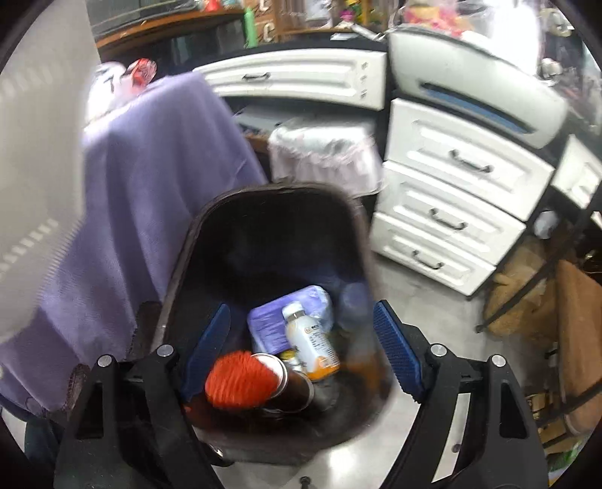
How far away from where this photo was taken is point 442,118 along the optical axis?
38.6 cm

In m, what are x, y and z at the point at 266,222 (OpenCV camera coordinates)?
(-0.052, -0.030, 0.342)

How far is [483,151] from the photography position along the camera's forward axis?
0.368 m

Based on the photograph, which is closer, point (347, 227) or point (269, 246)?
point (347, 227)

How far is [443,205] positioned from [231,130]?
1.739ft

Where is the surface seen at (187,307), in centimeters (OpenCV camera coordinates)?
(-12.5, 7.0, 22.7)

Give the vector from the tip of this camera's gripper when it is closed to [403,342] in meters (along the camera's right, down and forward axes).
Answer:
(0.039, 0.003, -0.050)

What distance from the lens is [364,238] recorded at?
237 mm

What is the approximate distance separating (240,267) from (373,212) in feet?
1.560

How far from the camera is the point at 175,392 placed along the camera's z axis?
0.056 m

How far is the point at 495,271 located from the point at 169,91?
84.3cm

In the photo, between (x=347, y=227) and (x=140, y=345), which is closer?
(x=140, y=345)

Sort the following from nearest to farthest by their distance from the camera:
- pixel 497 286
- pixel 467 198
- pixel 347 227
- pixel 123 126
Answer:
1. pixel 123 126
2. pixel 347 227
3. pixel 467 198
4. pixel 497 286

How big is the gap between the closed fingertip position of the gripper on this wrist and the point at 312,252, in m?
0.253

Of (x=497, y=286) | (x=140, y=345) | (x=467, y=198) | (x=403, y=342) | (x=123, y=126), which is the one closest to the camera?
(x=403, y=342)

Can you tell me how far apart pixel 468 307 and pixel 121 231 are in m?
0.972

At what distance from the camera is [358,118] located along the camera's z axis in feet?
1.943

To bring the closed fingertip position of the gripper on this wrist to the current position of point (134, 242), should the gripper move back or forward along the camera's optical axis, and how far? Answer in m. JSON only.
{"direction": "forward", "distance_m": 0.044}

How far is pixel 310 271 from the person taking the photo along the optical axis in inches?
16.62

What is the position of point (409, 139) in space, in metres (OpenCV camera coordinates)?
(0.262, -0.250, 0.476)

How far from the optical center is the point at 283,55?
481 millimetres

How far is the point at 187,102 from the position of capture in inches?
8.01

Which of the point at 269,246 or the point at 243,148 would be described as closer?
the point at 243,148

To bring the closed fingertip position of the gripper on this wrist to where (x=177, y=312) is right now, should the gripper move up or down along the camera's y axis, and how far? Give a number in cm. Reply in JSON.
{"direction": "down", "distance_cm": 3.3}

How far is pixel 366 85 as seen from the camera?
437 millimetres

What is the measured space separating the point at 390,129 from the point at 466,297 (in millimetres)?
645

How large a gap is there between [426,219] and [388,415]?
58.0cm
